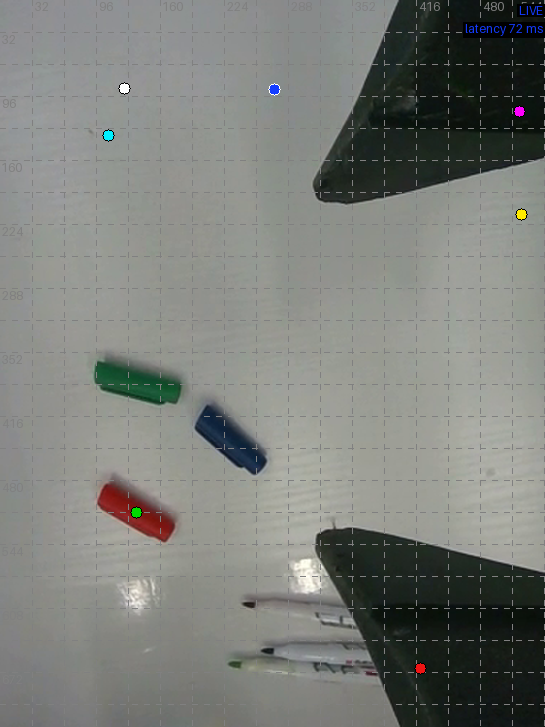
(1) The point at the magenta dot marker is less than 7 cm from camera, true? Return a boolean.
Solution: False
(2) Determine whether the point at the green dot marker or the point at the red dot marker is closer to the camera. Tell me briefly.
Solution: Closer: the point at the red dot marker
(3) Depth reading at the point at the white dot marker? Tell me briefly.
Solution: Close to 25.5 cm.
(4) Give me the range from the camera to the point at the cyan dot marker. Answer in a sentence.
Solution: It's roughly 25.8 cm from the lens.
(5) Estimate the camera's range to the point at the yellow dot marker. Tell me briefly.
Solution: Close to 26.9 cm.
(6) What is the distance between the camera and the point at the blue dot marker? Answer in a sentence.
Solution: It's roughly 25.6 cm from the lens.
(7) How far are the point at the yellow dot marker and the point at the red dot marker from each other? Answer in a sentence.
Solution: They're about 24.0 cm apart.
